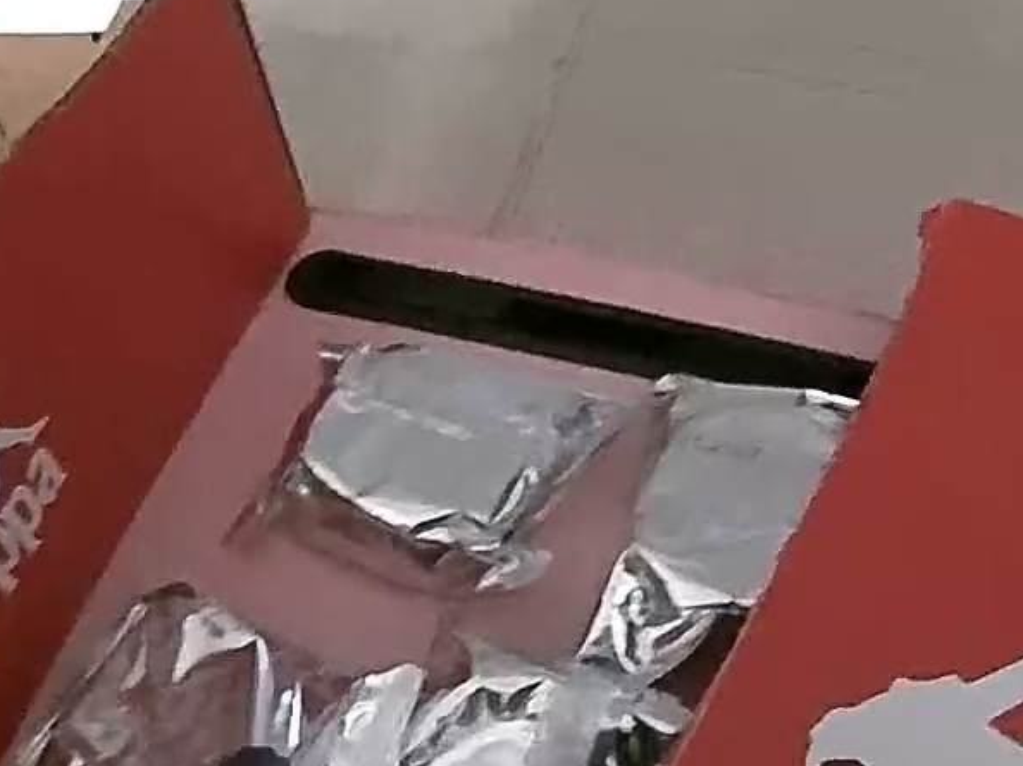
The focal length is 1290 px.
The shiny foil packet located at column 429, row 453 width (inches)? 2.5 in
